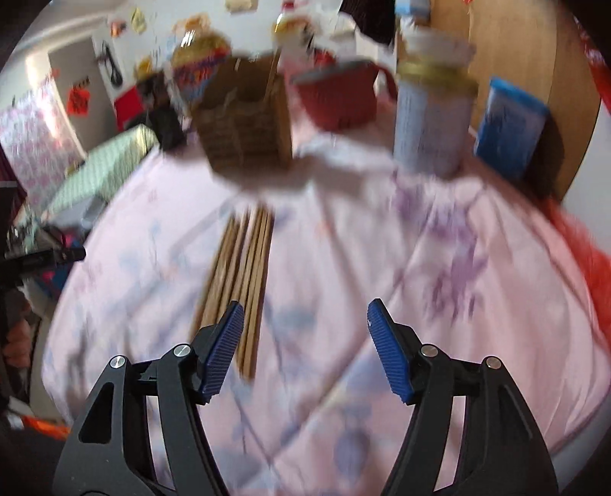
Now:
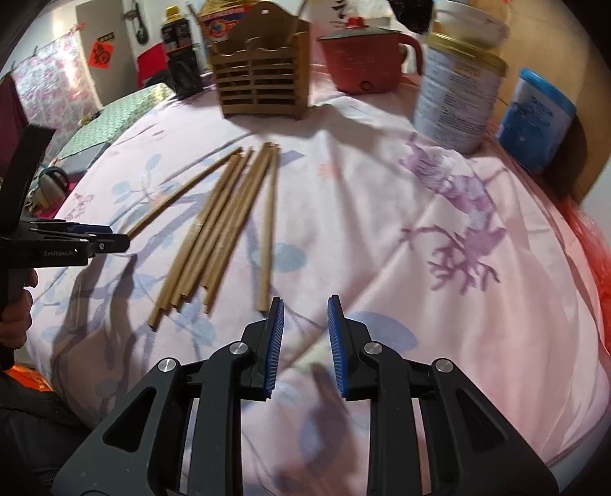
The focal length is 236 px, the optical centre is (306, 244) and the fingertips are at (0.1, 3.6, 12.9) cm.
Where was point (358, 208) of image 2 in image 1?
[354, 263]
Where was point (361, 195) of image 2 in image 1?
[355, 247]
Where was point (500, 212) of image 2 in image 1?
[482, 237]
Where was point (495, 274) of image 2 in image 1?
[481, 300]
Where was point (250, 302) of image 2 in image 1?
[275, 363]
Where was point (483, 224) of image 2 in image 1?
[467, 253]
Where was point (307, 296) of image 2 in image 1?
[321, 352]
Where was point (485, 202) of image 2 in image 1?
[467, 233]
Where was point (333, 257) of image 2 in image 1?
[338, 314]
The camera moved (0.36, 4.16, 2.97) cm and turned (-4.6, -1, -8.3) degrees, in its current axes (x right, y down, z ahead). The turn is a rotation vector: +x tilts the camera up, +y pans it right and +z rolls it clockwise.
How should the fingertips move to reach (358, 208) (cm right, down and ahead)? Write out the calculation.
Match in image 1: (354, 263)
Lens distortion: small
Corrected for the turn = (354, 263) rotated by (4.6, 1, 8.3) degrees = (356, 251)
Disparity in y = 251 - 208 = 43 px
Pixels from centre = 251 - 244 = 7 px
Depth = (focal length · move down - pixels from centre · move ahead) / disparity = (236 · 4.16 - 7 · 2.97) / 43 = (981.76 - 20.79) / 43 = 960.97 / 43 = 22.3 cm
Right of the camera ≈ 5.1 cm
Down from the camera ≈ -3.5 cm
From the fingertips = (right, down, depth) - fingertips = (5.1, -3.5, 22.3) - (0.1, 3.6, 12.9) = (5.0, -7.1, 9.4) cm
Would the fingertips close on that exact spot? no
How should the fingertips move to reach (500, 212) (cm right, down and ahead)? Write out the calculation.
Match in image 1: (482, 237)
Lens distortion: too large to triangulate
Depth by eye ≈ 20.5 cm
Right of the camera ≈ 22.8 cm
Down from the camera ≈ -3.8 cm
From the fingertips = (right, down, depth) - fingertips = (22.8, -3.8, 20.5) - (0.1, 3.6, 12.9) = (22.7, -7.4, 7.6) cm
Would the fingertips close on that exact spot? no
